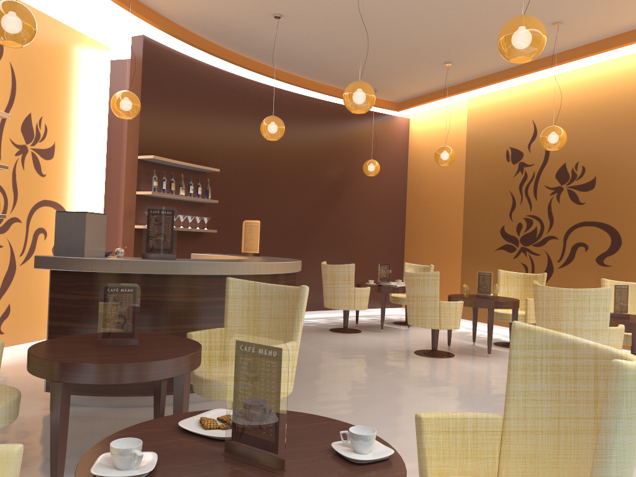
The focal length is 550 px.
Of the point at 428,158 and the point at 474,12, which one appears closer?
the point at 474,12

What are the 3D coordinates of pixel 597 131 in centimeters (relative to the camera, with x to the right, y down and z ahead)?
(376, -144, 742)

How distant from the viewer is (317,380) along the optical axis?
514 cm

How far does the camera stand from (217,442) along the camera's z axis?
1.61 metres

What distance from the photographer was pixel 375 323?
906cm

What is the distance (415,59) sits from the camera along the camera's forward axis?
7988 mm

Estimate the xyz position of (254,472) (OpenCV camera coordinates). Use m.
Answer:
(-0.16, 0.60, 1.41)

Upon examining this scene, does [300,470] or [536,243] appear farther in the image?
[536,243]

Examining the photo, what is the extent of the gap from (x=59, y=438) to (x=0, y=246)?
13.5 feet

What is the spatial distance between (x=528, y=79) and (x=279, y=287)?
20.7 feet

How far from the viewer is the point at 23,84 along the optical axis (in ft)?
20.0

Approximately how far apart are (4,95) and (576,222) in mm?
7264

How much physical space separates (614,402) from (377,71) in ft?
25.8

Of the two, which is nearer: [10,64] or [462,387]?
[462,387]

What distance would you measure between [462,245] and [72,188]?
20.2 feet

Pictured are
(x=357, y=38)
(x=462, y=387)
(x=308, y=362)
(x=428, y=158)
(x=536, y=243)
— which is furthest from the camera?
(x=428, y=158)

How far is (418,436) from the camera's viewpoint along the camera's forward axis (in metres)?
1.96

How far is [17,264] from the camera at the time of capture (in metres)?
6.12

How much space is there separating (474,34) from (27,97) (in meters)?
5.38

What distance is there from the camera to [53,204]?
658 centimetres

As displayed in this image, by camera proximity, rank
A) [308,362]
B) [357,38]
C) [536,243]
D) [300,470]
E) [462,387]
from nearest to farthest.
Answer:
[300,470], [462,387], [308,362], [357,38], [536,243]

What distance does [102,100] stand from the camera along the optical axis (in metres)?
7.32

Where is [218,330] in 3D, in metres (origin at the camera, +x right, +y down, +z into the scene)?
(-0.67, 0.62, 3.68)
